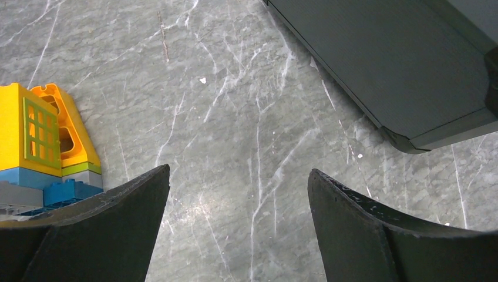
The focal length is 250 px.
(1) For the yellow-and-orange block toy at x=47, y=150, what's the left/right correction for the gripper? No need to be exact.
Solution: 23 cm to the left or so.
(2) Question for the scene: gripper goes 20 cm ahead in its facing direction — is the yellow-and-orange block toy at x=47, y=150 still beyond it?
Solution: No
